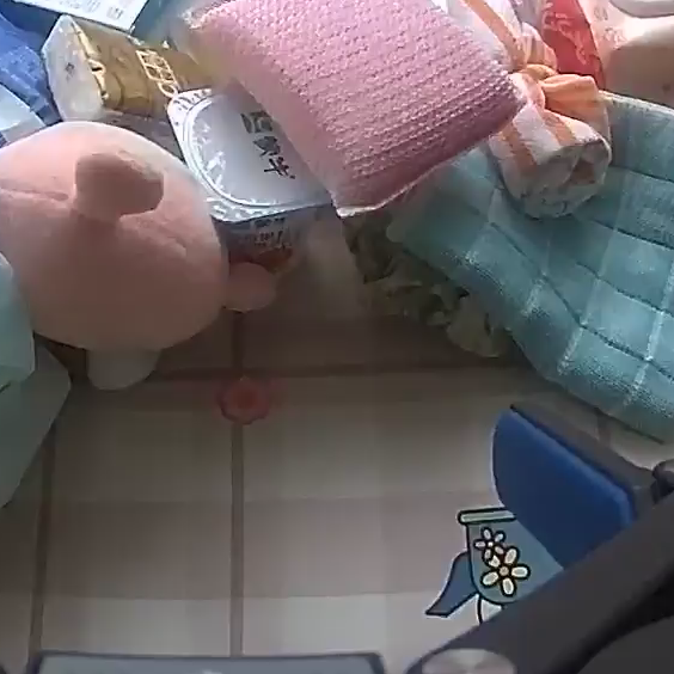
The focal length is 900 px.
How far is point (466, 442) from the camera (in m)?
0.312
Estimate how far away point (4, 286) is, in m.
0.266
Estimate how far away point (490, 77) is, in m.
0.306
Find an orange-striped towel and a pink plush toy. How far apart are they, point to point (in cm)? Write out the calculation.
Orange-striped towel: at (553, 148), depth ≈ 31.1 cm
Pink plush toy: at (103, 230), depth ≈ 26.8 cm
Gap in the image plane ≈ 16.1 cm
Depth gap = 31.1 - 26.8 = 4.3 cm
Total distance = sqrt(gap in the image plane^2 + depth gap^2) = sqrt(16.1^2 + 4.3^2) = 16.7 cm
